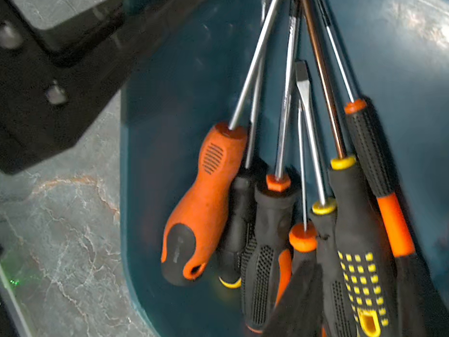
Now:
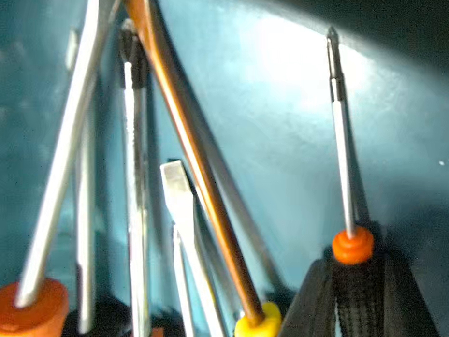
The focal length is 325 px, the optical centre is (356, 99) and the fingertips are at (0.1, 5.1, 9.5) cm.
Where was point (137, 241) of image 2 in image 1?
[285, 114]
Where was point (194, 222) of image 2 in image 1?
[309, 97]
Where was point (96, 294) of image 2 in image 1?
[253, 154]
